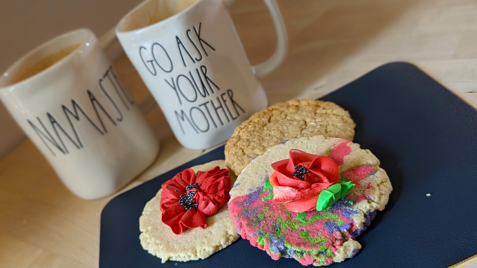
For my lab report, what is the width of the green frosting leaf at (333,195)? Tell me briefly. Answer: Around 1.7 cm across.
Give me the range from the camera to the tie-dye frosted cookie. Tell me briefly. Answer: Estimated at 33.8 cm.
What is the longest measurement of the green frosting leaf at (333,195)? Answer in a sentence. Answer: It measures roughly 2.5 cm.
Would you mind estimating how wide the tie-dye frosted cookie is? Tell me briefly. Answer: Just about 9.6 cm.
